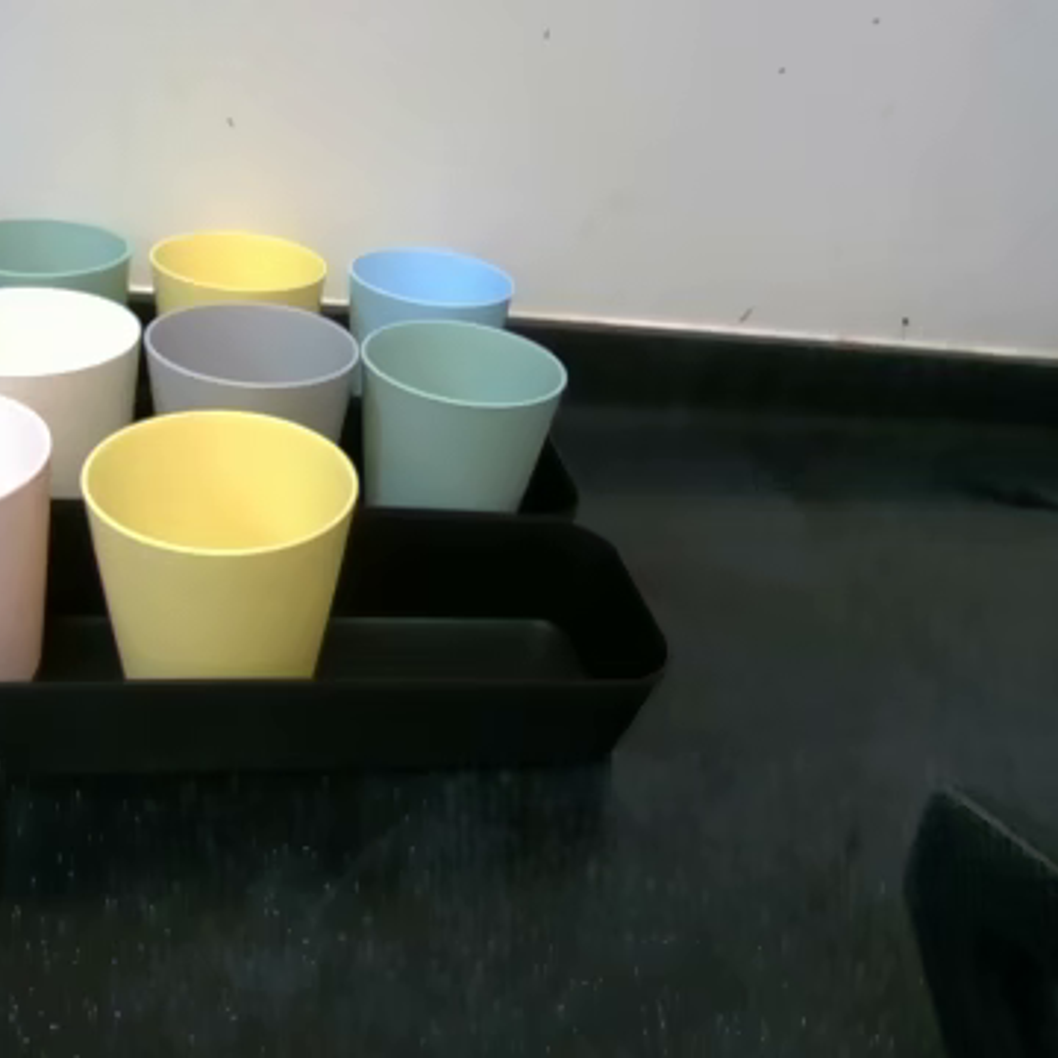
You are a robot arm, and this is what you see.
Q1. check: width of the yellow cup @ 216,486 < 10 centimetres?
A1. Yes.

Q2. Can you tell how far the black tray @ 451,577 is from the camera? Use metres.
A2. The black tray @ 451,577 sits about 0.349 metres away.

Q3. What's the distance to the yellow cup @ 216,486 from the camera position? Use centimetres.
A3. It's 29.8 centimetres away.

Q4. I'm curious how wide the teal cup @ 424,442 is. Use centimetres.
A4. I'd estimate 6.7 centimetres.

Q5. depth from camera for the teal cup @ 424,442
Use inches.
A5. I'd estimate 13.3 inches.

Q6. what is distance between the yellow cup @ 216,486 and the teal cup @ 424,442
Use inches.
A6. I get 3.1 inches.

